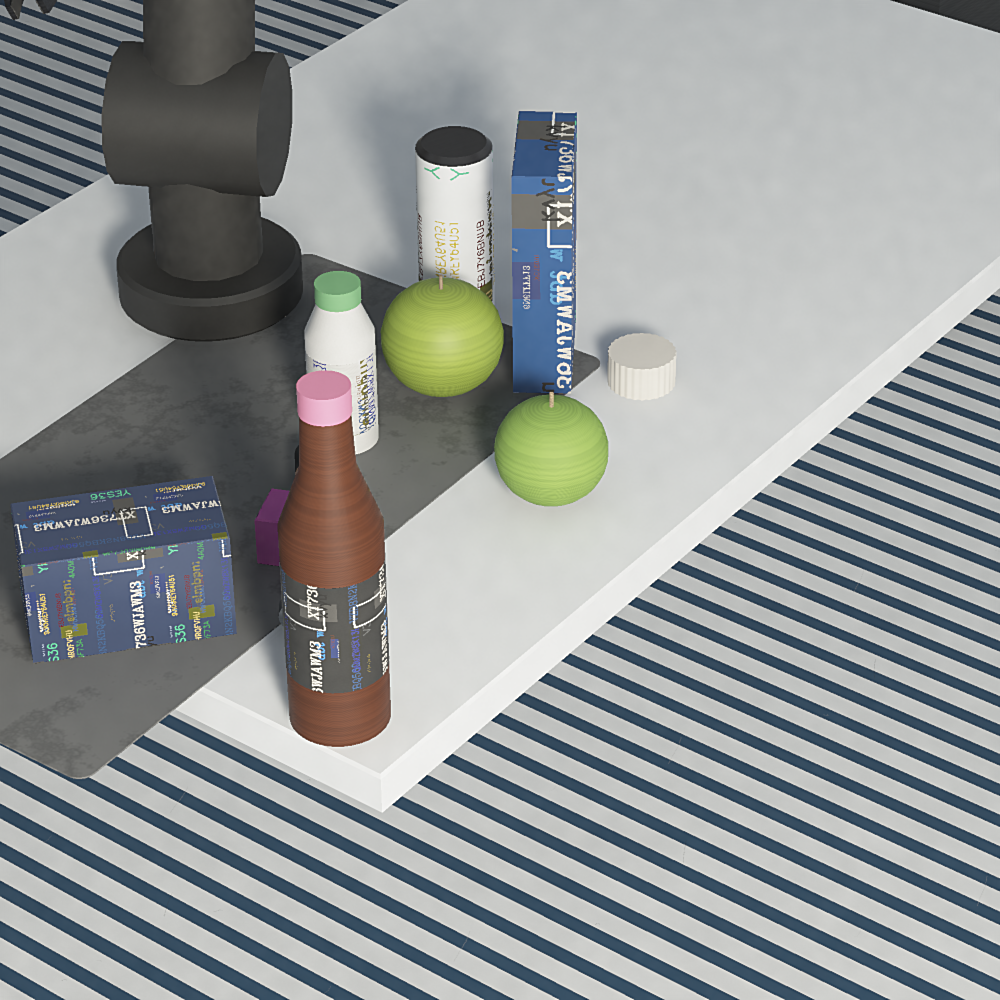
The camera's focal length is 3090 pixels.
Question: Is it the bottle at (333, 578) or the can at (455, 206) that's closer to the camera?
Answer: the bottle

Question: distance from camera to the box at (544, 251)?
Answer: roughly 6.7 ft

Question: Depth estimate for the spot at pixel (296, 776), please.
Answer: roughly 8.9 ft

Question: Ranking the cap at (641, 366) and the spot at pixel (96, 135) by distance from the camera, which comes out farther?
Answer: the spot at pixel (96, 135)

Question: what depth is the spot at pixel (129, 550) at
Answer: roughly 6.0 ft

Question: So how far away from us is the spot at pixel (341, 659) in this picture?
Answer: roughly 5.8 ft

